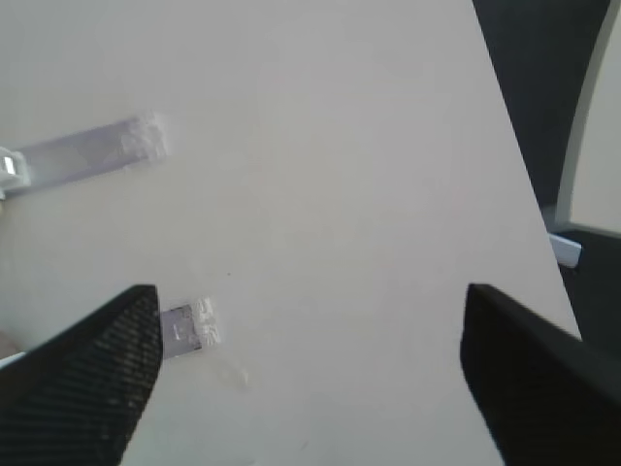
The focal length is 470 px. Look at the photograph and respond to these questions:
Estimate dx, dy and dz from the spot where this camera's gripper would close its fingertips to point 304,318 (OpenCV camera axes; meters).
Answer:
(-0.007, 0.052, 0.242)

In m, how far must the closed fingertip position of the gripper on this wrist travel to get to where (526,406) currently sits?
0.053

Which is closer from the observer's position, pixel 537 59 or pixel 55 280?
pixel 55 280

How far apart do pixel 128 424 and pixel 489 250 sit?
324 millimetres

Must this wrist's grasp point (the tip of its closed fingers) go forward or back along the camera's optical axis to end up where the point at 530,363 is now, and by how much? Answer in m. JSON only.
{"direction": "back", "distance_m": 0.033}

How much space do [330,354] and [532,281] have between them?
0.168m

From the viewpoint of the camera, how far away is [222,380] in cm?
35.9

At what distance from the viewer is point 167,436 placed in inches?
13.95

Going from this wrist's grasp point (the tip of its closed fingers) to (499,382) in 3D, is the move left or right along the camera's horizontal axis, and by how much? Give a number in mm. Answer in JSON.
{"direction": "right", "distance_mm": 40}

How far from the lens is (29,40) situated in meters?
0.362

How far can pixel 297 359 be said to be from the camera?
0.362m

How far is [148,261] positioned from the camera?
0.361m

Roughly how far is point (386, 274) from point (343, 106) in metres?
0.136

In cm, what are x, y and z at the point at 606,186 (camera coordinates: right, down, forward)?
(27.5, -2.9, 44.8)

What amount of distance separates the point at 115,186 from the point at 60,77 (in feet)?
0.305

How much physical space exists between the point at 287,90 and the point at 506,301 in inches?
11.70

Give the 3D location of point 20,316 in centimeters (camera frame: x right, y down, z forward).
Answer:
(-21.6, 7.3, 35.3)

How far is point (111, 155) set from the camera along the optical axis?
362 millimetres

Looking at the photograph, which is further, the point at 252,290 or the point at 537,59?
the point at 537,59

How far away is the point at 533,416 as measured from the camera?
89mm

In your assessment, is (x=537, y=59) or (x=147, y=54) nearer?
(x=147, y=54)

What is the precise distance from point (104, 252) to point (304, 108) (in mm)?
188

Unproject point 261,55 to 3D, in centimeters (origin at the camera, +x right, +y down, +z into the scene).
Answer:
(-4.1, -12.7, 37.2)

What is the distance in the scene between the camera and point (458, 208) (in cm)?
37.4

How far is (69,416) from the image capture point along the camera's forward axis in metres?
0.079
